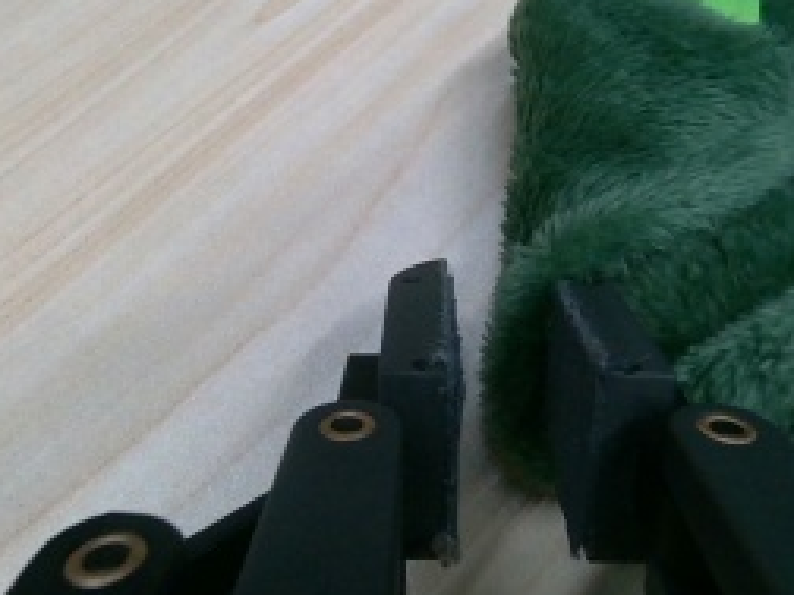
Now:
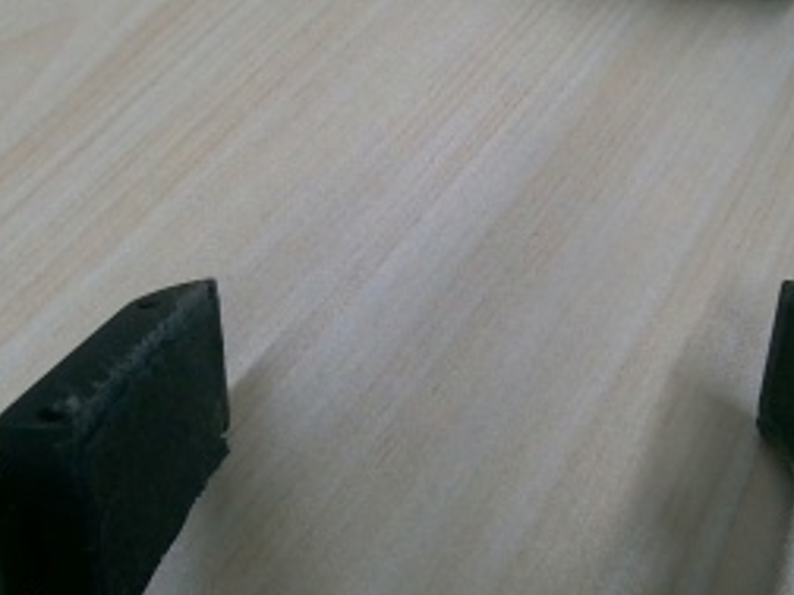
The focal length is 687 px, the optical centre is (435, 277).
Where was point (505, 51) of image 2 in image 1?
out of view
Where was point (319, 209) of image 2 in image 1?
out of view
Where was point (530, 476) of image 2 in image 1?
out of view
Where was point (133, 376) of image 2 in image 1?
on the gripper
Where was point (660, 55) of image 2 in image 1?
out of view
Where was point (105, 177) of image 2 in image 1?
out of view
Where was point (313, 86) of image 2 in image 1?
out of view
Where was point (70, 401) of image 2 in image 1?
on the gripper
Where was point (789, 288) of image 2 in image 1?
on the gripper
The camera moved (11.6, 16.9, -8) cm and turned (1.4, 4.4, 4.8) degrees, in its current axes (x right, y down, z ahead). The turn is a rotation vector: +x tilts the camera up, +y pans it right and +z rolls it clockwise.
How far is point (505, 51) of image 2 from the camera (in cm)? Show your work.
In image 1: out of view, so can't triangulate
Depth by eye: about 14.0 cm
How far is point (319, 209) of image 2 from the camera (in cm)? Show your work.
In image 1: out of view, so can't triangulate
Depth by eye: about 12.2 cm
